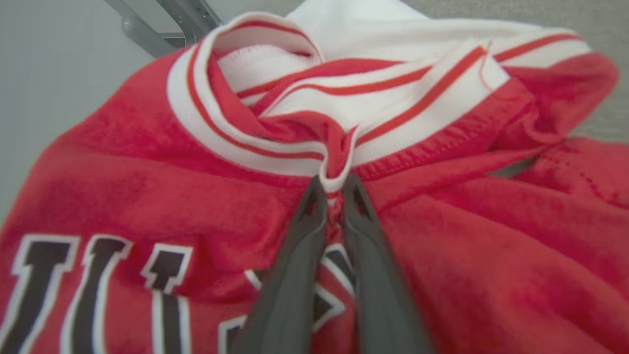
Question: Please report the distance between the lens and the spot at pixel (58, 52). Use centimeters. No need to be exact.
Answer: The camera is 34 centimeters from the spot at pixel (58, 52).

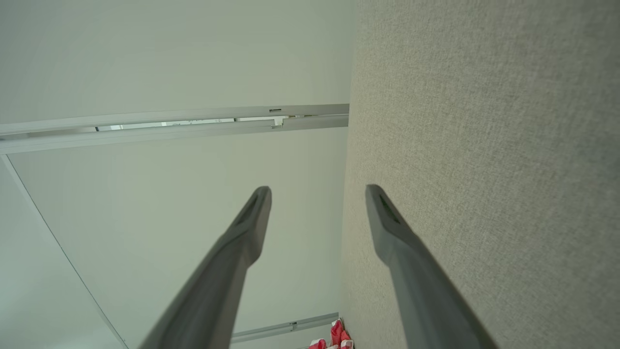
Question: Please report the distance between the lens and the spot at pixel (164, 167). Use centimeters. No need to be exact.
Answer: The camera is 61 centimeters from the spot at pixel (164, 167).

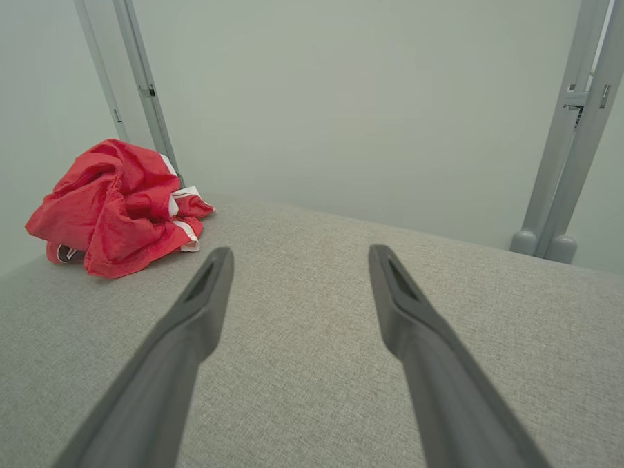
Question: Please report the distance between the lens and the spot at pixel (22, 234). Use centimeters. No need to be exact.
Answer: The camera is 69 centimeters from the spot at pixel (22, 234).

